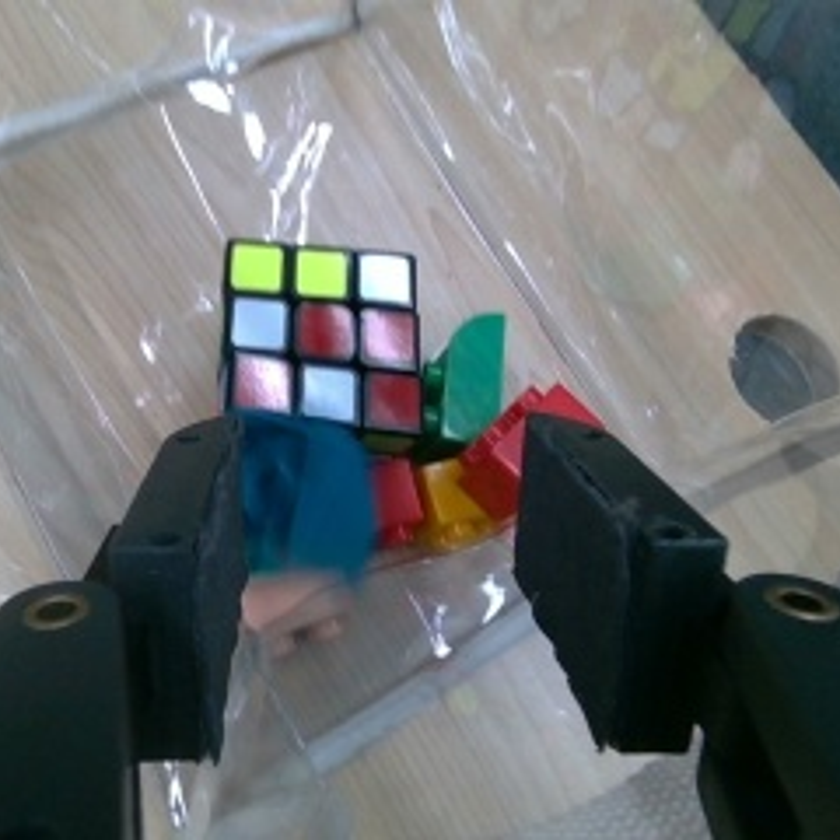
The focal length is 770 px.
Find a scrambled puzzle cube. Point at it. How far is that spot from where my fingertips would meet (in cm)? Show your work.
Where the fingertips would meet: at (381, 465), depth ≈ 11.2 cm
Scrambled puzzle cube: at (320, 362), depth ≈ 21.0 cm
Ahead = object depth − fingertip depth = 21.0 − 11.2 = 9.8 cm
Right of the fingertips ≈ -0.9 cm
Down from the fingertips ≈ -2.3 cm
Straight-line distance = √(ahead² + right² + down²) = √(9.8² + (-0.9)² + (-2.3)²) = 10.1 cm
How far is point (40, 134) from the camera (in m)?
0.28
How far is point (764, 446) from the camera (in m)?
0.29
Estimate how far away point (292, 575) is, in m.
0.22
